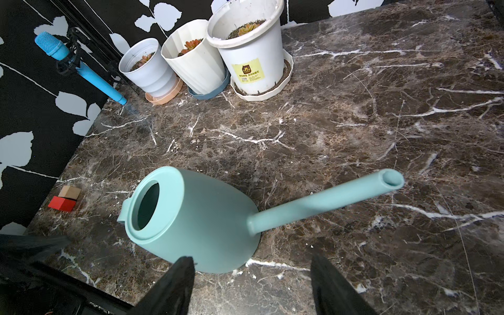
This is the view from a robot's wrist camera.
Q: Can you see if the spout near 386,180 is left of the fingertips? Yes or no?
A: no
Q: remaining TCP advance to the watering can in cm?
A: 7.3
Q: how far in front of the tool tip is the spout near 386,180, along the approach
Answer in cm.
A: 3.9
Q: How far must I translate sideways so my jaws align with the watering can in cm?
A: left 6.4
